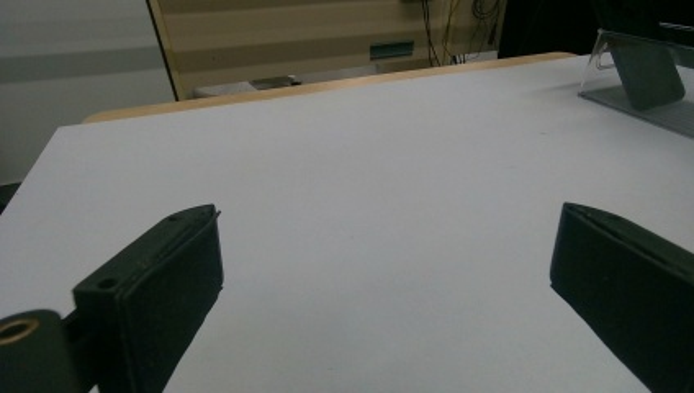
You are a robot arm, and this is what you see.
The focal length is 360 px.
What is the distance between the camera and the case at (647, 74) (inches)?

~14 in.

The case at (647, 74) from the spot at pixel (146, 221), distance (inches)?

~19 in.

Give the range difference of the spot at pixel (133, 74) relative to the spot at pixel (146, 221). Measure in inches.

~39 in.

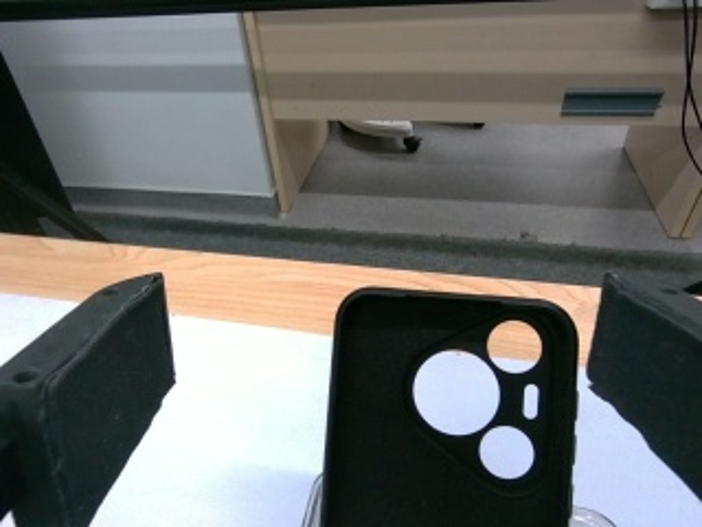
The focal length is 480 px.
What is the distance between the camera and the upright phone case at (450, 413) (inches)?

~11 in.

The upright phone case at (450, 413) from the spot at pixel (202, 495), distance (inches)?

~5 in.

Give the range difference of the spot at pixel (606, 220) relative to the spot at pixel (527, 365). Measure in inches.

~47 in.

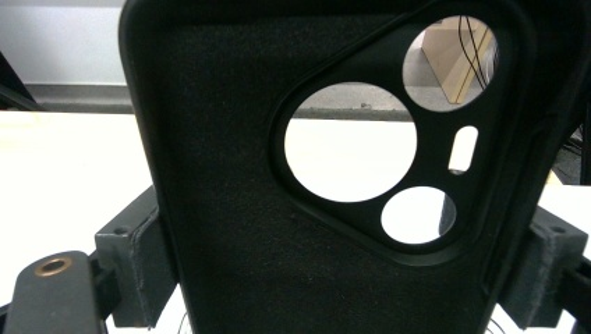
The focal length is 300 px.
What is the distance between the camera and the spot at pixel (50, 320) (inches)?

~2 in.

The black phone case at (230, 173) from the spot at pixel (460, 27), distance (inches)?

~52 in.

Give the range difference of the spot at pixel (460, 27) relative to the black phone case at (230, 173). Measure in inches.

~41 in.

